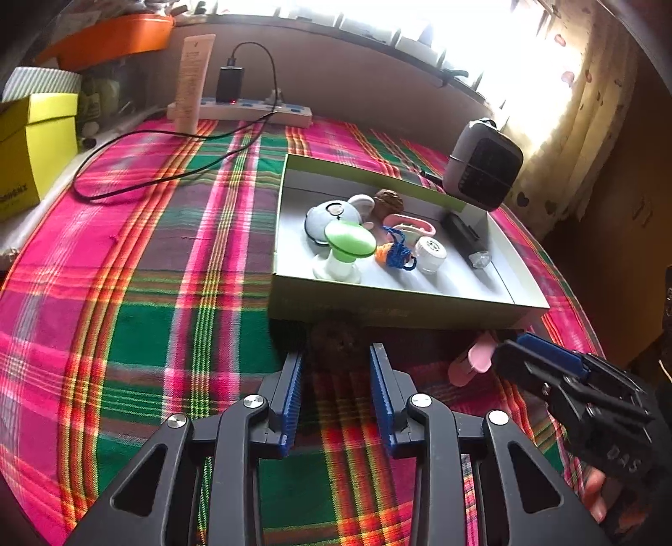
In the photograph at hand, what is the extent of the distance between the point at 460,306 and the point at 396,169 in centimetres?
26.8

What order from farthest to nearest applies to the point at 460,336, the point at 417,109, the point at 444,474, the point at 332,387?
the point at 417,109
the point at 460,336
the point at 332,387
the point at 444,474

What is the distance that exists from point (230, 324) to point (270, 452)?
0.081 metres

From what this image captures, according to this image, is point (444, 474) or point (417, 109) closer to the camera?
point (444, 474)

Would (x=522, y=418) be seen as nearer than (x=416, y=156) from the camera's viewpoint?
Yes

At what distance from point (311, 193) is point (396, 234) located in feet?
0.303

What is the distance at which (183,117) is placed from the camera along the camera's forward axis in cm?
24.0

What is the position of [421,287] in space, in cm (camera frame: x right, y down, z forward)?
(6.6, 0.2, 19.2)

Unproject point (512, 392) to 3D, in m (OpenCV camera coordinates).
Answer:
(0.135, 0.082, 0.151)

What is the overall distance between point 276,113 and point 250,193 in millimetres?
243

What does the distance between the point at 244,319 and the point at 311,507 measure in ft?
0.337

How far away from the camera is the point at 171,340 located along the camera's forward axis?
113mm

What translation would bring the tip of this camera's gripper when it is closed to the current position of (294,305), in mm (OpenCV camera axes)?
(-20, -25, -3)

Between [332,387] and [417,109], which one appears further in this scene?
[417,109]

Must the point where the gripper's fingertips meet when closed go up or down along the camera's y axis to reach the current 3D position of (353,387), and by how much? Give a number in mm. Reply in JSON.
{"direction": "down", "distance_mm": 19}

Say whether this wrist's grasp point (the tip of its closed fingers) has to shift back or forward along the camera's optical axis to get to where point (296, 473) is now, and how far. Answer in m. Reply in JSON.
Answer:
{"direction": "back", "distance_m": 0.039}

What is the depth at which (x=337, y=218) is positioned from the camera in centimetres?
18.0

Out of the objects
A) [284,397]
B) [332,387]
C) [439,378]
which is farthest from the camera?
[439,378]

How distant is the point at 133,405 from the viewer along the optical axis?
0.084 metres

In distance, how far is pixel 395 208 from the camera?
8.64 inches

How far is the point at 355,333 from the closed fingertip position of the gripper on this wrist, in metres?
0.016

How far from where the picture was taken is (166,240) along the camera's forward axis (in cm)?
15.1

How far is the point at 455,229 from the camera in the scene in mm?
247

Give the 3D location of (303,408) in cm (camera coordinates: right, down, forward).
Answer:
(-1.6, 5.9, 11.4)

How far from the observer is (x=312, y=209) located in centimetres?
19.2

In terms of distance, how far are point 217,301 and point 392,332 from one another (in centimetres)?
10.7

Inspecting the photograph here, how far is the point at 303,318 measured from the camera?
0.450ft
